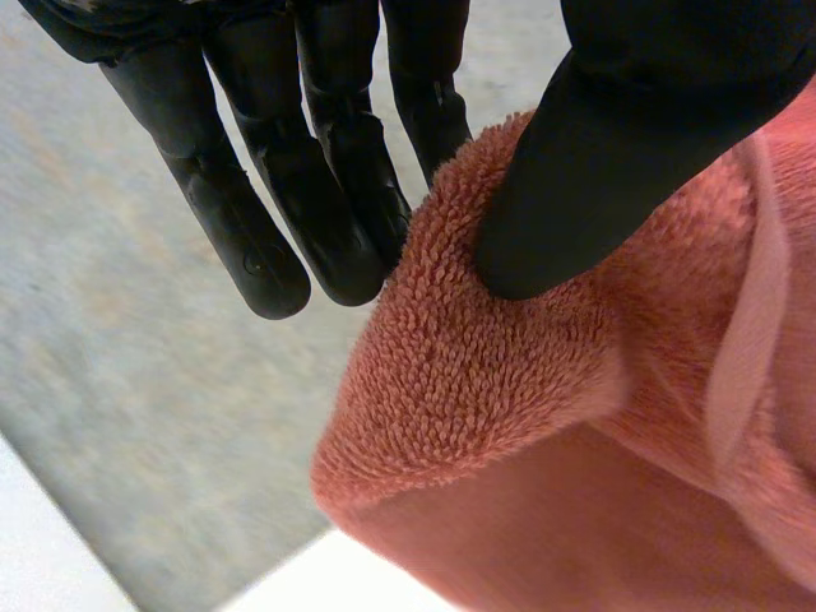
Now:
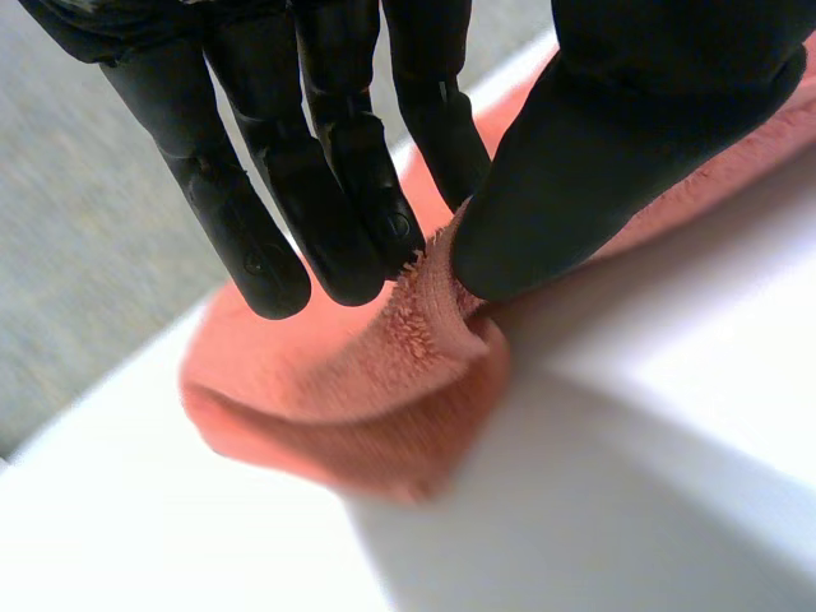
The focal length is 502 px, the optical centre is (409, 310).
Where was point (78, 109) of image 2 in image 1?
[285, 343]
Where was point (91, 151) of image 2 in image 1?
[288, 376]
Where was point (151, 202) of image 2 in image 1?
[327, 420]
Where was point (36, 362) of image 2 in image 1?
[210, 556]
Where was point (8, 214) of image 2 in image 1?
[217, 427]
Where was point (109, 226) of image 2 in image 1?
[290, 439]
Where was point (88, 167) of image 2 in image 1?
[283, 390]
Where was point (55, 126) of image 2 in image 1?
[265, 357]
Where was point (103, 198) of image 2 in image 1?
[290, 415]
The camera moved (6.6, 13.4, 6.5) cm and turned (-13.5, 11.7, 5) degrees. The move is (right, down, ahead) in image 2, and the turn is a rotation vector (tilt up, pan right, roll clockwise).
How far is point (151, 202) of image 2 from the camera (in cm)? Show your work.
In image 1: (327, 420)
Lens distortion: small
Corrected for the turn = (327, 420) rotated by (13.5, -11.7, -5) degrees = (225, 314)
Disparity in y = 314 - 202 = 112 px
Pixels from centre = 314 - 310 = 4 px
Depth = (focal length * move down - pixels from centre * move ahead) / disparity = (502 * 13.4 - 4 * 6.5) / 112 = (6726.8 - 26) / 112 = 6700.8 / 112 = 59.8 cm
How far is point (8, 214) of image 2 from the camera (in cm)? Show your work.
In image 1: (217, 427)
Lens distortion: small
Corrected for the turn = (217, 427) rotated by (13.5, -11.7, -5) degrees = (103, 334)
Disparity in y = 334 - 214 = 120 px
Pixels from centre = 334 - 310 = 24 px
Depth = (focal length * move down - pixels from centre * move ahead) / disparity = (502 * 13.4 - 24 * 6.5) / 120 = (6726.8 - 156) / 120 = 6570.8 / 120 = 54.8 cm
